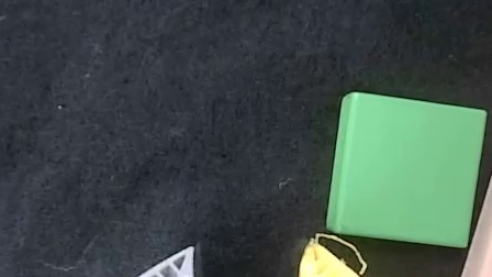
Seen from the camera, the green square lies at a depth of 0.122 meters.
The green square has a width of 0.035 meters.
